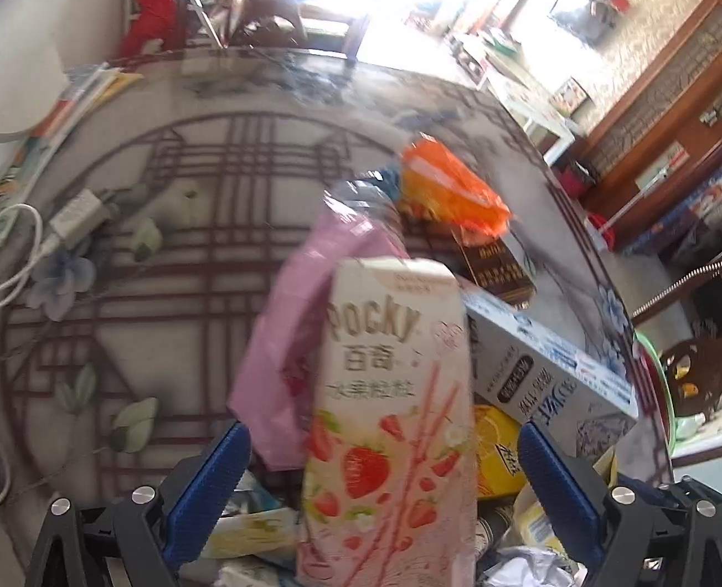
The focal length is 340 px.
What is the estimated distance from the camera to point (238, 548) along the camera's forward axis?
0.375 feet

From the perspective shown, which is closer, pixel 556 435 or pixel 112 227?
pixel 556 435

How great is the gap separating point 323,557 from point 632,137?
2718 mm

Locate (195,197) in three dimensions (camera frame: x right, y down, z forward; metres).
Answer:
(-0.138, -0.082, 0.253)

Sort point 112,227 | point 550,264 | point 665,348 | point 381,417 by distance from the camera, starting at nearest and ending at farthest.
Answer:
point 381,417 < point 112,227 < point 550,264 < point 665,348

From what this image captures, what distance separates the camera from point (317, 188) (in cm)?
29.3

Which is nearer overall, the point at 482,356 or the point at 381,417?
the point at 381,417

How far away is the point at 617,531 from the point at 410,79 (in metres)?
0.621

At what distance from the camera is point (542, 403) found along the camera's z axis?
0.164 metres

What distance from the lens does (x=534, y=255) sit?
0.336 m

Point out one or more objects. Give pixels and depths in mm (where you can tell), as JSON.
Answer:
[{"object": "white cable", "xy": [39, 232]}, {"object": "Pocky box", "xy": [386, 429], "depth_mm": 126}, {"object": "pink bag", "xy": [297, 313], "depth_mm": 143}, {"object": "white-and-blue carton", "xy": [546, 362], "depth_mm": 159}]

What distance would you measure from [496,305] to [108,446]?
0.254 meters

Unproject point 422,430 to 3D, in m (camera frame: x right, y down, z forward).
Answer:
(0.024, 0.054, 0.126)

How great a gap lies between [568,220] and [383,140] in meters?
0.279

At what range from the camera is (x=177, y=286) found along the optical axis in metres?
0.211

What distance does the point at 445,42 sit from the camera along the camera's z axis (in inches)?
129.77

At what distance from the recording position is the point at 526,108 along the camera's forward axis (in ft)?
5.296

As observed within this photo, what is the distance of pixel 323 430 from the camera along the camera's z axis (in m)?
0.129
